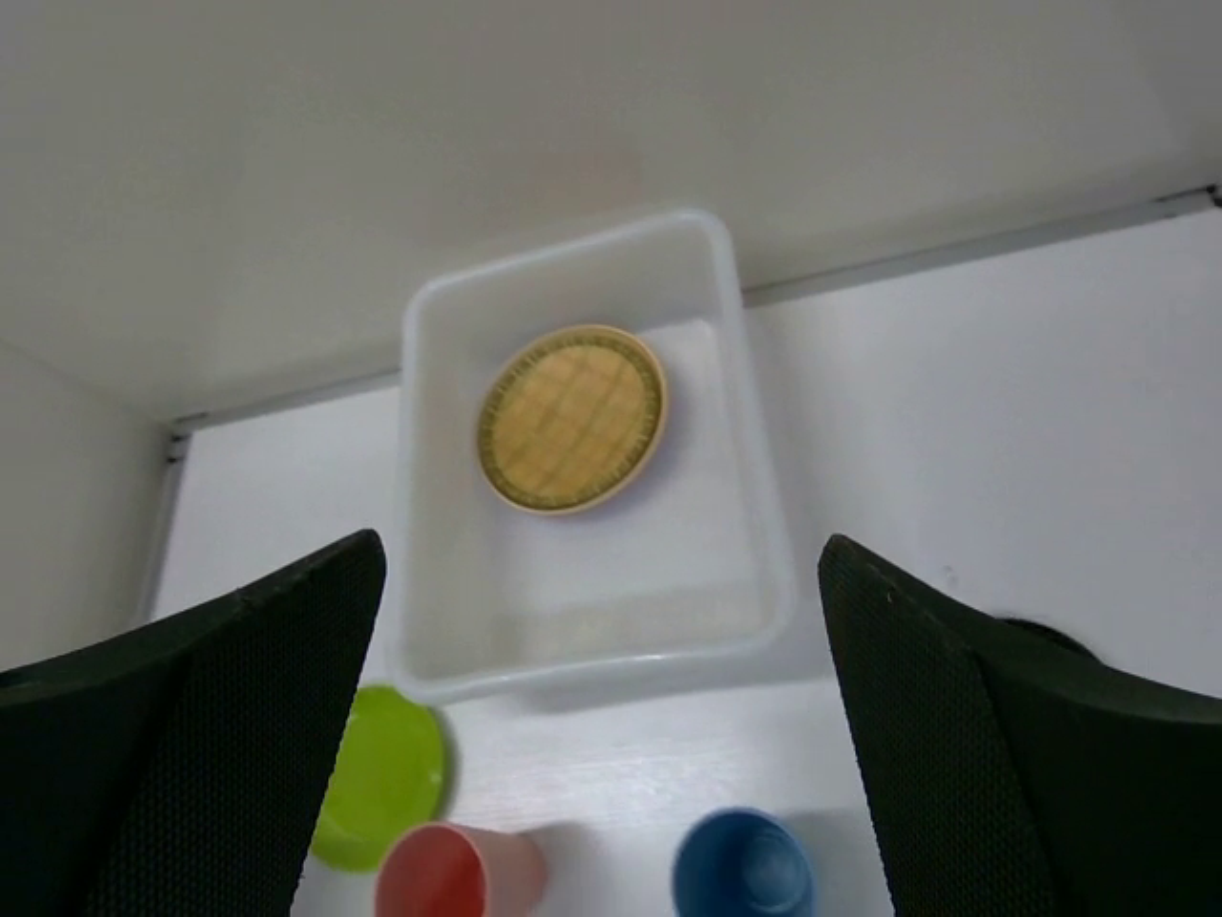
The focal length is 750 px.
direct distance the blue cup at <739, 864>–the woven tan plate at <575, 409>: 40.7 cm.
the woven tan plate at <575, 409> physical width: 19.2 cm.
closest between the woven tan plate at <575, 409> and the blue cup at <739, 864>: The blue cup.
